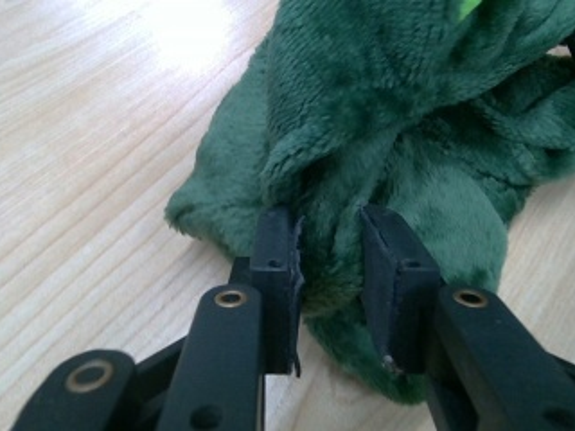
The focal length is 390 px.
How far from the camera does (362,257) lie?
9.1 centimetres

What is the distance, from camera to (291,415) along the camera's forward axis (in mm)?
125

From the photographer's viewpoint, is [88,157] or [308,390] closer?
[308,390]

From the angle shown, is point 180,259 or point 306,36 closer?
point 306,36

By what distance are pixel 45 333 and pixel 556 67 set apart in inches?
8.19

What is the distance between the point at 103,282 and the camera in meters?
0.148

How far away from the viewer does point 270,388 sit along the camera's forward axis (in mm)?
129

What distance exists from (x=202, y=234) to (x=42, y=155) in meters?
0.108

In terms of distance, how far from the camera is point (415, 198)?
113mm

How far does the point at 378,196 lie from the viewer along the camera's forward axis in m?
0.109

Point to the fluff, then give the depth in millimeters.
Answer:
(406, 115), 98 millimeters

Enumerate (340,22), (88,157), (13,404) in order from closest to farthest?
(340,22) < (13,404) < (88,157)

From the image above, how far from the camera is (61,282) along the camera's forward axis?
149 millimetres

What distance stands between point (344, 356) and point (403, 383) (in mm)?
16

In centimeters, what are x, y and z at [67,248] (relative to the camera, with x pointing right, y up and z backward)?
(-8.8, -1.3, -15.5)

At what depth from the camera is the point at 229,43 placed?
0.208 meters

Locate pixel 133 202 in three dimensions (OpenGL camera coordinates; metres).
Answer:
(-0.065, 0.006, -0.164)

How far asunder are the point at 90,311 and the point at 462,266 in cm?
12.7
